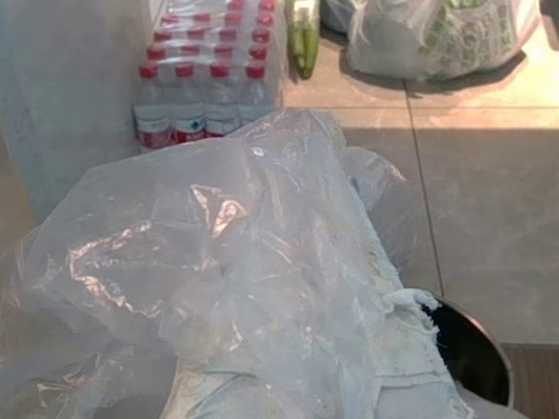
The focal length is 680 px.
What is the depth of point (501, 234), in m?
1.099
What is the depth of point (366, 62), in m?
1.491
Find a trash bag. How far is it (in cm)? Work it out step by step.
Location: (444, 23)
Edges: (357, 12), (538, 12)
Apparent span = 538 - 357 = 181 px
Real span ≈ 37.8 cm
Depth = focal length · real span / apparent span = 680 · 37.8 / 181 = 142.0 cm
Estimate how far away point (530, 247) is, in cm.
107.4
